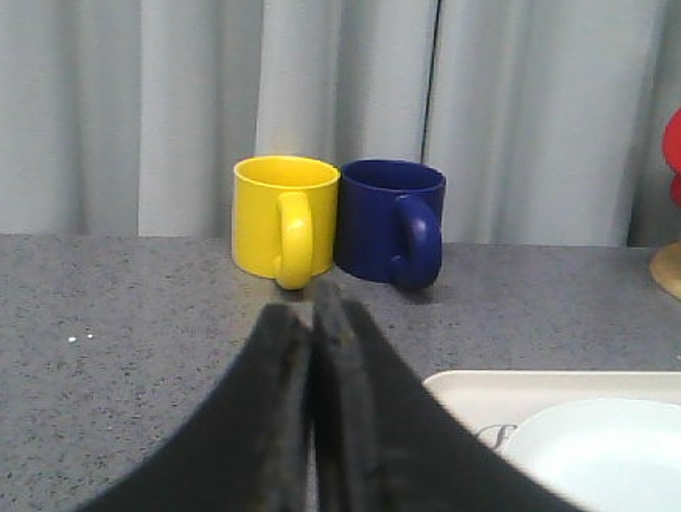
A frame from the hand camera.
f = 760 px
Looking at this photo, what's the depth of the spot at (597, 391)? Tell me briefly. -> The camera is 19.6in from the spot at (597, 391).
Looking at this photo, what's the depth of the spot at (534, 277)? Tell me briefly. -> The camera is 26.2in from the spot at (534, 277).
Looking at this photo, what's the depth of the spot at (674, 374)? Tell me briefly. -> The camera is 20.1in from the spot at (674, 374).
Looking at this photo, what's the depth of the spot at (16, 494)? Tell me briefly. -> The camera is 15.1in from the spot at (16, 494).
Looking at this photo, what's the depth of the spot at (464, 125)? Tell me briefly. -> The camera is 26.7in from the spot at (464, 125).
